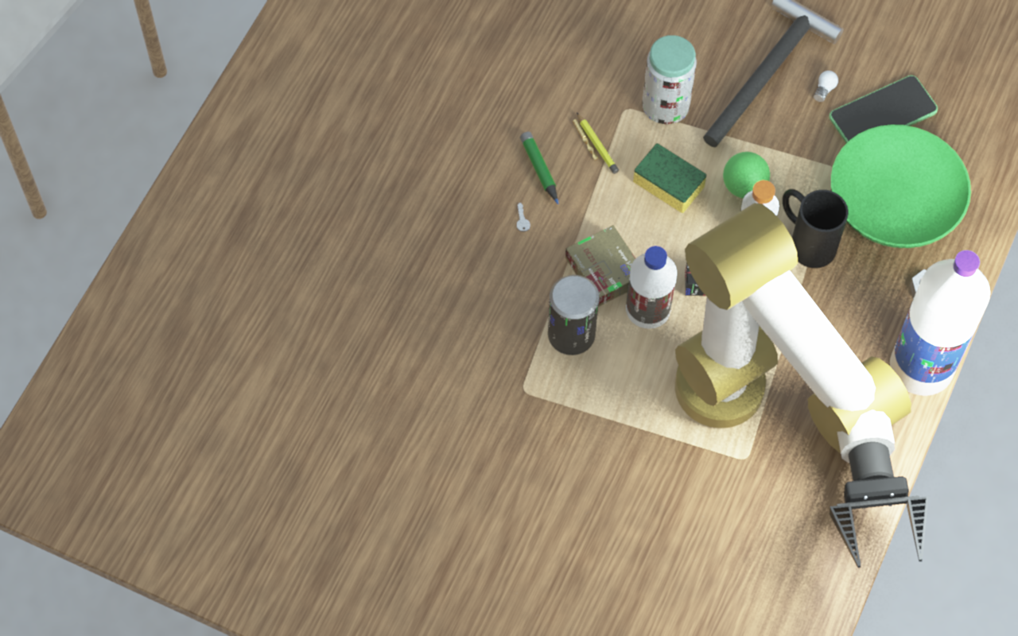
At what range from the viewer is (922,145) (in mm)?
2992

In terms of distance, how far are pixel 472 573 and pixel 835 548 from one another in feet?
1.57

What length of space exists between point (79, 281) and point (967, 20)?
1.74m

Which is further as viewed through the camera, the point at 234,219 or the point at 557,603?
the point at 234,219

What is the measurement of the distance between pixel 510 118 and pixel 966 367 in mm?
1235

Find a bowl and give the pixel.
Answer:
(901, 186)

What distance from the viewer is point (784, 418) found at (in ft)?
9.32

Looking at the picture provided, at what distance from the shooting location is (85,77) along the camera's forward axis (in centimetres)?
413.4

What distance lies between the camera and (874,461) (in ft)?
8.87

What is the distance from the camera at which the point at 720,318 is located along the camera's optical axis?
2613 mm

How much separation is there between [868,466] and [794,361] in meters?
0.18

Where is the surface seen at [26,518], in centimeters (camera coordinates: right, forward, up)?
(-63.9, 277.1, -26.6)

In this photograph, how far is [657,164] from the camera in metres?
2.97

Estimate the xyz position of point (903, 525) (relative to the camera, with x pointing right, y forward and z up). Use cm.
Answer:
(70.2, 373.0, -36.9)

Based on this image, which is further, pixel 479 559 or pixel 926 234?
pixel 926 234

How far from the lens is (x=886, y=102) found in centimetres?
305.4

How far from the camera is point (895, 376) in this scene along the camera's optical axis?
2.75m

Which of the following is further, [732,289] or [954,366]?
[954,366]
